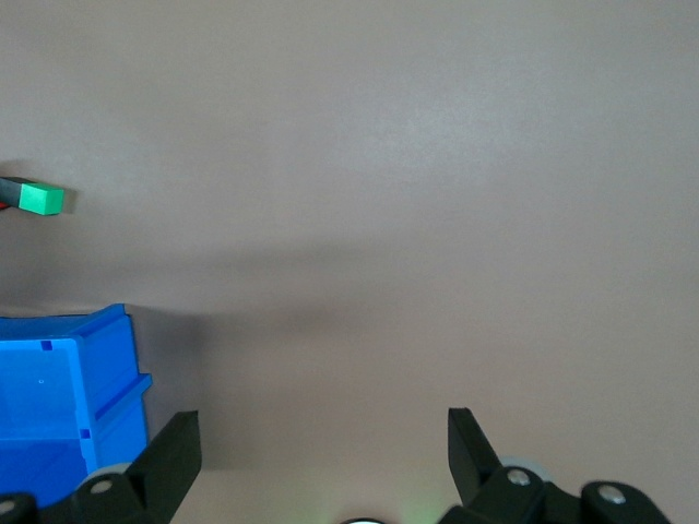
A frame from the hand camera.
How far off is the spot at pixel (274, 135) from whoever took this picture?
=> 58.4 cm
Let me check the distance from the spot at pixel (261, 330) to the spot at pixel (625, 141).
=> 57.6 cm
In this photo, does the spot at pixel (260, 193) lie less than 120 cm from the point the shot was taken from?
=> yes
